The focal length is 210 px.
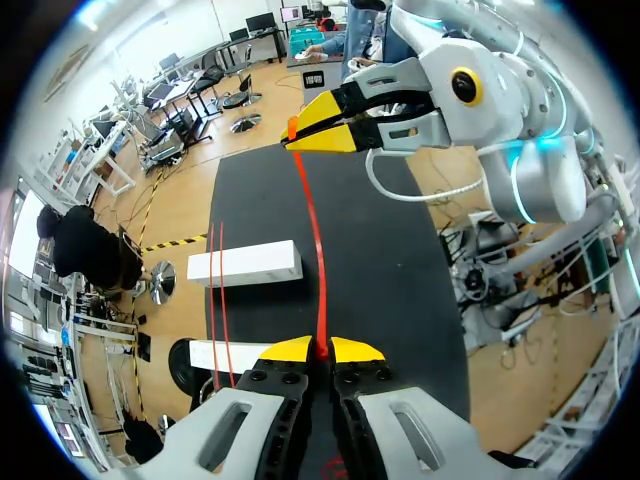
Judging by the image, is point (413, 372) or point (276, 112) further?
point (276, 112)

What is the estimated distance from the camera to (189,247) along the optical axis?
1.486 metres

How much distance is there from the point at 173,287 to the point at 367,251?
158.1 cm

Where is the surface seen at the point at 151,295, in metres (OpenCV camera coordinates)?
(-1.494, 0.415, 1.337)

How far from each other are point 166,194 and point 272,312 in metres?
2.119

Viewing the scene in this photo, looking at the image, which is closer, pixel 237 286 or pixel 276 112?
pixel 237 286

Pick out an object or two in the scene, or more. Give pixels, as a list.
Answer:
- red tape [318,245]

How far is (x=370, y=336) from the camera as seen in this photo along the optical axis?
473 millimetres

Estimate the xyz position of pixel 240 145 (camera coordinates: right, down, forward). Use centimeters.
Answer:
(-87.6, -105.8, 189.4)

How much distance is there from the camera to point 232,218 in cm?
62.2

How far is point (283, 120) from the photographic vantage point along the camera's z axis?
6.551 ft

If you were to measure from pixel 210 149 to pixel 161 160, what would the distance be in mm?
763

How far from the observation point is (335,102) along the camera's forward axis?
0.402ft

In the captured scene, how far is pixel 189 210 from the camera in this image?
1628mm

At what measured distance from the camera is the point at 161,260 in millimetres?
1463

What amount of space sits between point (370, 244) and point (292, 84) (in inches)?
118.83

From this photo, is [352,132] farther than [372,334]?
No

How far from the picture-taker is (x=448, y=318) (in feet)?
1.537
